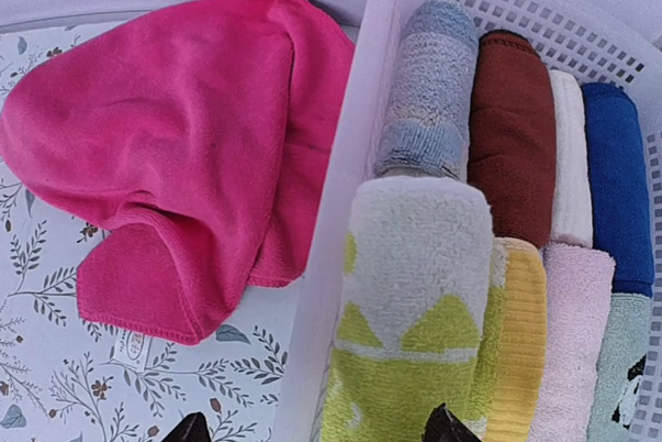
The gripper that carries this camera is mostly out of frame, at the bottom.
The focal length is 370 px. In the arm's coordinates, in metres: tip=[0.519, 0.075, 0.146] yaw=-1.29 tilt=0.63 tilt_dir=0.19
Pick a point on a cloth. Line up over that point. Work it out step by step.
Cloth: pixel (512, 120)
Spot straight below the gripper: (311, 404)
Gap right in the picture: about 0.123 m
Gap up in the picture: about 0.135 m
Picture right, in the arm's axes = (cos(yaw), sin(yaw)) = (cos(-1.29), sin(-1.29)) = (0.277, -0.961)
Picture up, in the arm's axes = (-sin(yaw), cos(yaw)) = (0.961, 0.277)
Move = gap right * picture right + gap up * picture up = 0.123 * (0.277, -0.961) + 0.135 * (0.961, 0.277) = (0.164, -0.081) m
New position = tip + move = (0.519, 0.075) + (0.164, -0.081) = (0.683, -0.006) m
Length of the move = sqrt(0.164^2 + (-0.081)^2) = 0.183 m
Lined up already (within 0.02 m)? 0.183 >= 0.02, so no
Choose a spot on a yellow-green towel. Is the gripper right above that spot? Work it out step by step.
Yellow-green towel: pixel (512, 351)
Spot straight below the gripper: (311, 404)
Gap right in the picture: about 0.077 m
Gap up in the picture: about 0.014 m
Picture right, in the arm's axes = (cos(yaw), sin(yaw)) = (cos(-1.29), sin(-1.29)) = (0.277, -0.961)
Picture up, in the arm's axes = (-sin(yaw), cos(yaw)) = (0.961, 0.277)
Move = gap right * picture right + gap up * picture up = 0.077 * (0.277, -0.961) + 0.014 * (0.961, 0.277) = (0.035, -0.070) m
New position = tip + move = (0.519, 0.075) + (0.035, -0.070) = (0.554, 0.005) m
Length of the move = sqrt(0.035^2 + (-0.070)^2) = 0.078 m
Lined up (within 0.02 m)? 0.078 >= 0.02, so no
